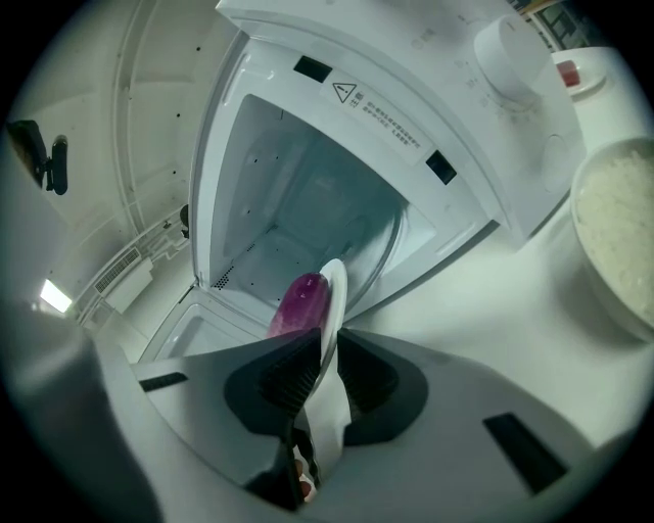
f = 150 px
From where the picture was taken, the spot at pixel x=194, y=328 is about 19 centimetres away.
With the spot at pixel x=357, y=272 set to zero depth, the spot at pixel x=343, y=160 sits at 12 centimetres.
In the depth comparison of the spot at pixel x=287, y=128 and the spot at pixel x=244, y=310, the closer one is the spot at pixel x=287, y=128.
Looking through the camera, the spot at pixel x=465, y=282 is about 11 centimetres away.
The camera is separated from the spot at pixel x=379, y=126 by 7 centimetres.
The distance separating the spot at pixel x=357, y=272 and the spot at pixel x=343, y=160 is roughly 25 centimetres.
The vector from the spot at pixel x=379, y=126 to the spot at pixel x=194, y=328 has a length of 33 centimetres.
